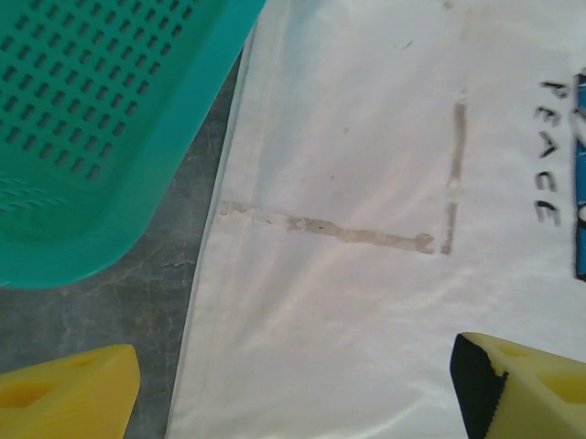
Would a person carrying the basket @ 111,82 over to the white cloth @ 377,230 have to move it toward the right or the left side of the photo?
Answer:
right
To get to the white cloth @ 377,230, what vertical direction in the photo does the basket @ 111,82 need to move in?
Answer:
down
